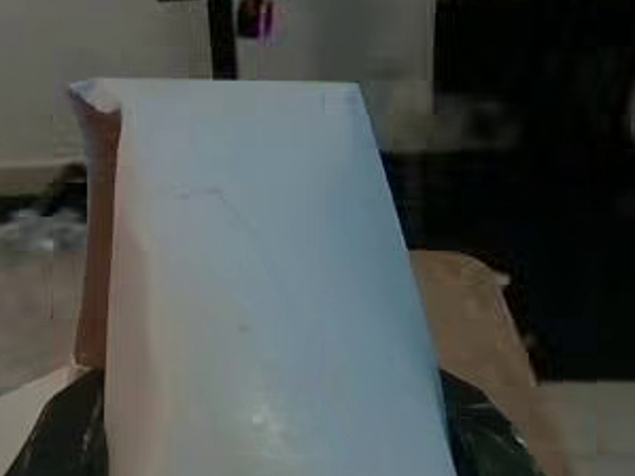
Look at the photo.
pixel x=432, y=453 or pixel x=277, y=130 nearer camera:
pixel x=432, y=453
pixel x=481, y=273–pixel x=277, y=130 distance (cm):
33
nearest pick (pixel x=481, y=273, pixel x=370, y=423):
pixel x=370, y=423
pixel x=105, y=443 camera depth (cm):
8
